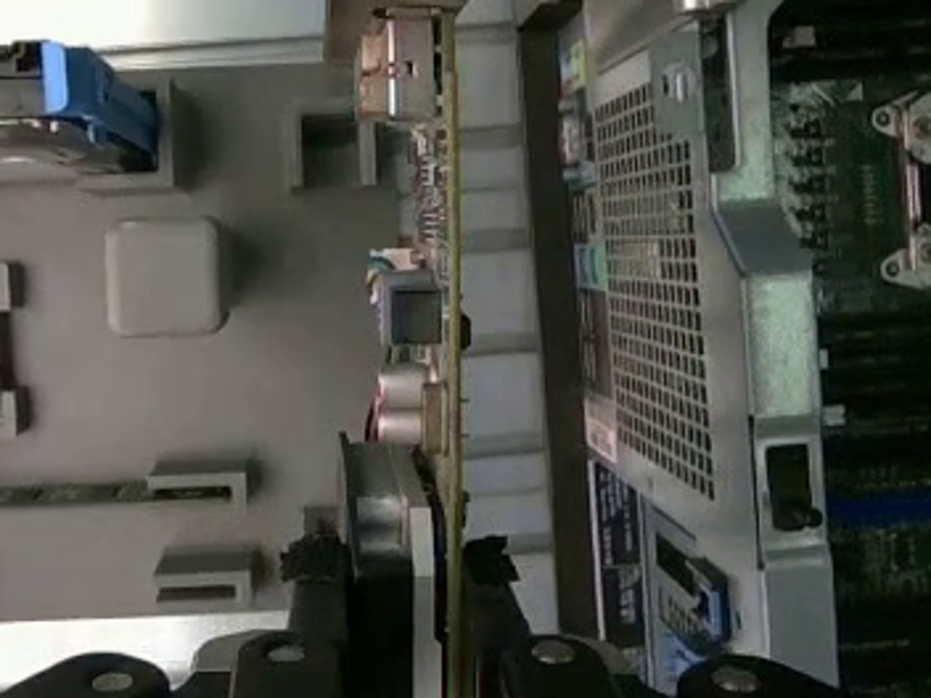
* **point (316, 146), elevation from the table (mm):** 21
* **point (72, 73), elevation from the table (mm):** 160
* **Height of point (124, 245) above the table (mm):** 143
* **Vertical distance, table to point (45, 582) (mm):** 0
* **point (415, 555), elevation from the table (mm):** 261
